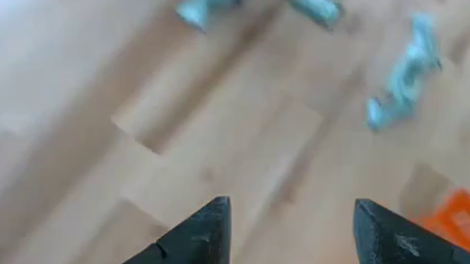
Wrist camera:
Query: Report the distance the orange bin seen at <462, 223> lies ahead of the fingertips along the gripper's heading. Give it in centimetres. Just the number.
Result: 14
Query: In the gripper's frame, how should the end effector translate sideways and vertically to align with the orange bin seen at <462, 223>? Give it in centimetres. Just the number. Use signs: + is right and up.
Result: 13, -8
